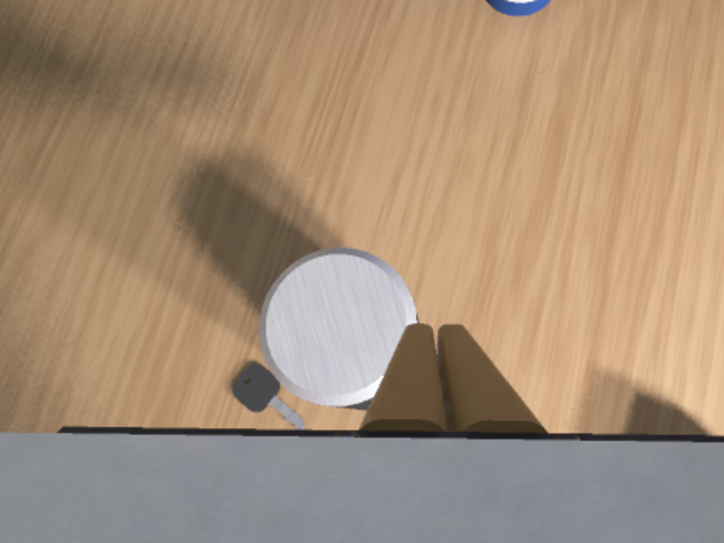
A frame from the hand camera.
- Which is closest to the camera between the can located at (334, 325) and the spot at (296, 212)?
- The can located at (334, 325), I think.
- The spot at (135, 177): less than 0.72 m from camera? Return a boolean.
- true
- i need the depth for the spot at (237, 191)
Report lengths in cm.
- Around 40.9 cm.
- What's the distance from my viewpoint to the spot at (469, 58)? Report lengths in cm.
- I'd say 41.0 cm.
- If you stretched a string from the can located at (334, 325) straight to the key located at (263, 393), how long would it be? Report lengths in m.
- ~0.136 m
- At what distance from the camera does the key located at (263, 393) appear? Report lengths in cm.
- 37.3 cm.
